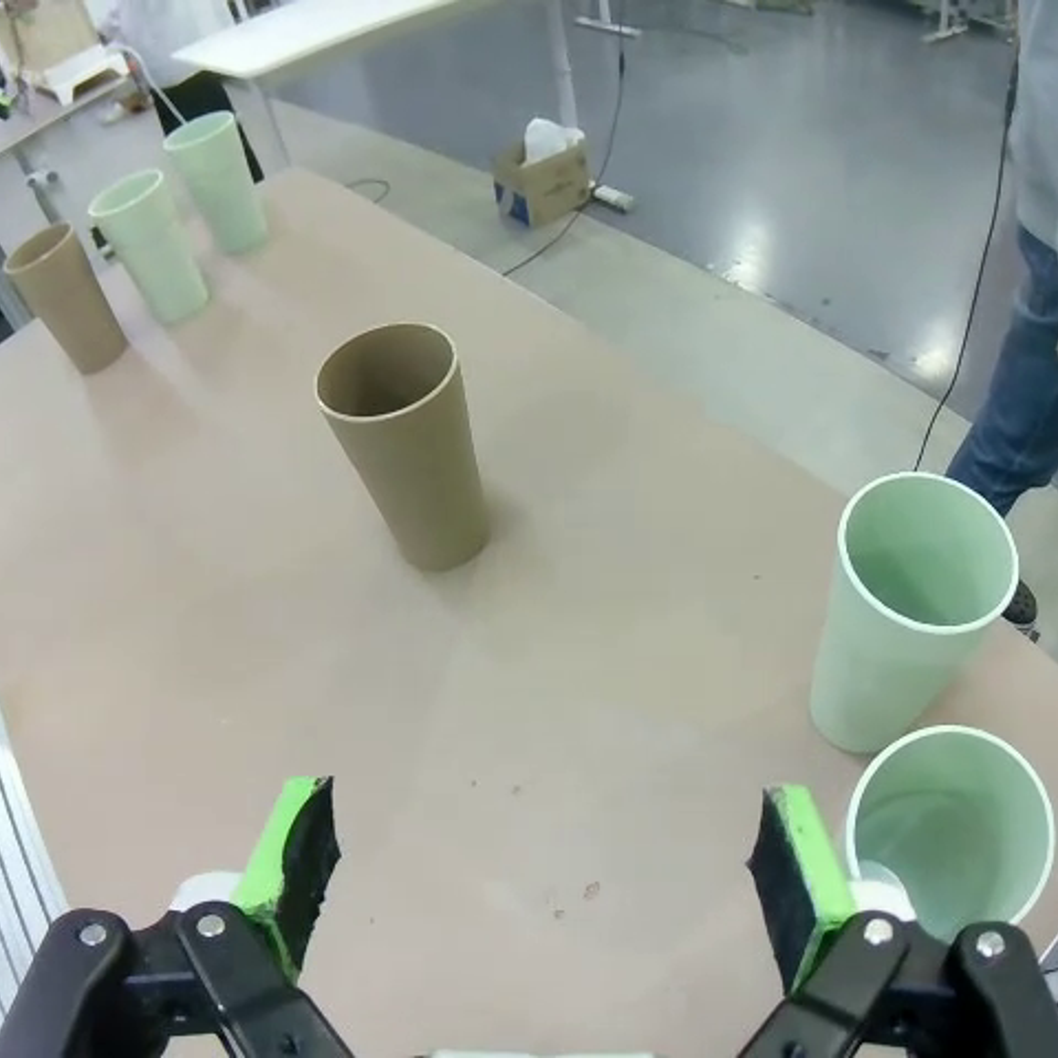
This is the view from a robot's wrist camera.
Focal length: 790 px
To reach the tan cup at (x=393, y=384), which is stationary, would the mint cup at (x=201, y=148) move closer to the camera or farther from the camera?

closer

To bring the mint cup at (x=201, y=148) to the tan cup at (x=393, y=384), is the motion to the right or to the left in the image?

right

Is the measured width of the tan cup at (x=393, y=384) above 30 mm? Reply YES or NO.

YES

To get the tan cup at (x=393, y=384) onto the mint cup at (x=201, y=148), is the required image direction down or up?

up

